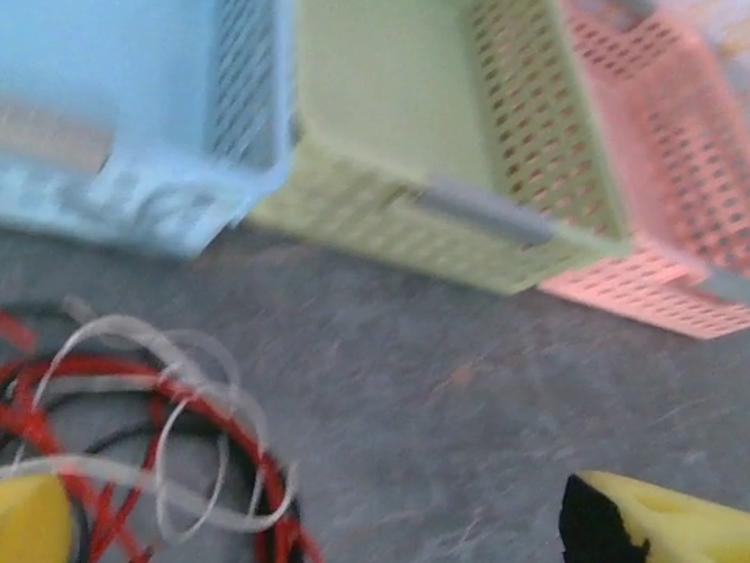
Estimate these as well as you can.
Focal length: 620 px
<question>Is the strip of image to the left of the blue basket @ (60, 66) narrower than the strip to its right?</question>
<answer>Yes</answer>
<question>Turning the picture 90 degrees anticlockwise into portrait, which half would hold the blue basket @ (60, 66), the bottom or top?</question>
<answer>Bottom</answer>
